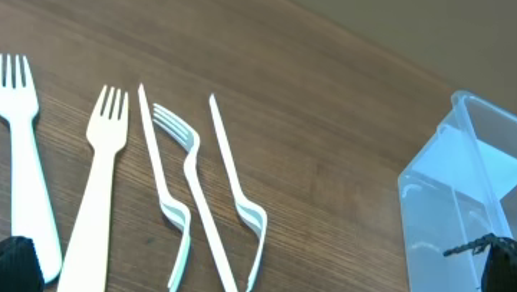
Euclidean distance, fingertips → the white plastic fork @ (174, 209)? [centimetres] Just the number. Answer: 20.4
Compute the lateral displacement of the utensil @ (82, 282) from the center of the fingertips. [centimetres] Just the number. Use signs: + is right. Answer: -9.1
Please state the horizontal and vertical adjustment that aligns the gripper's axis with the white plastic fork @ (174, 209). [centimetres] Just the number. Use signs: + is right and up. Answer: -5.5, -11.8
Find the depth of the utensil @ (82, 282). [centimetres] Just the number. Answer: 23.4
